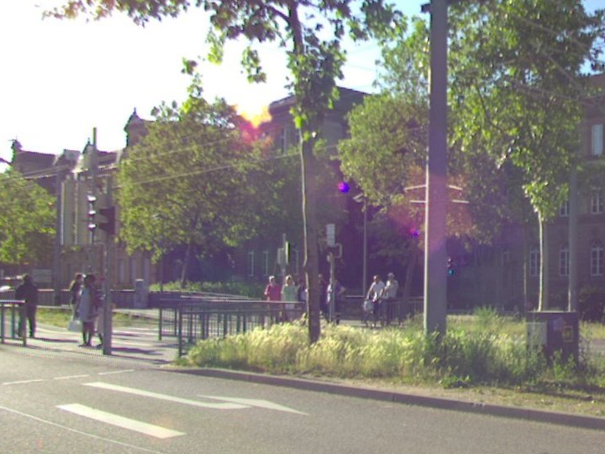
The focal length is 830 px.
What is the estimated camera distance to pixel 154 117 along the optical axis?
63040mm

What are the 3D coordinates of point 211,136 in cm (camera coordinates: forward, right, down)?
(5959, -584, -593)

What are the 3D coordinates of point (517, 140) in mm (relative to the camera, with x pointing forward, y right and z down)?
(23138, 6076, -2429)

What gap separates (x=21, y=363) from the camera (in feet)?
55.9

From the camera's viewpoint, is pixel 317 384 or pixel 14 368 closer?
pixel 317 384

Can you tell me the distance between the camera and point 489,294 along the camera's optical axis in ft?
216

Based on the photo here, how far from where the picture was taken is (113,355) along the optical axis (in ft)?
59.1

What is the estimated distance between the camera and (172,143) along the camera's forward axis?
202ft

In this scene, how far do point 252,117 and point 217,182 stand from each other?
15896 mm

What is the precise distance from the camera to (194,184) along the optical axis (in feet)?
198

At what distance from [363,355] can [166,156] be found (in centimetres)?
4910

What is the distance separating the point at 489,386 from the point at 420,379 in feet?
3.39

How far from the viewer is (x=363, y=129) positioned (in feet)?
136

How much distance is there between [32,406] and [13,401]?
77 cm

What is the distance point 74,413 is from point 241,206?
4303 centimetres

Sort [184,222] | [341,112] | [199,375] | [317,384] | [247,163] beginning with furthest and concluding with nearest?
[341,112] > [184,222] > [247,163] > [199,375] > [317,384]

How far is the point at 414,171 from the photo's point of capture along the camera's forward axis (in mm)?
40997

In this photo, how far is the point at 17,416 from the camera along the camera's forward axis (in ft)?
33.4

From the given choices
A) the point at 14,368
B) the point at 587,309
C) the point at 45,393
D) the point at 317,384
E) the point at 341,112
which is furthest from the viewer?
the point at 341,112

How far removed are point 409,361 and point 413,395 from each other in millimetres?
1757

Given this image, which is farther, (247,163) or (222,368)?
(247,163)

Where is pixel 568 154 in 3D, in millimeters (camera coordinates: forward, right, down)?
(23651, 7785, -2111)

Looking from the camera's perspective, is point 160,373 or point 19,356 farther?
point 19,356
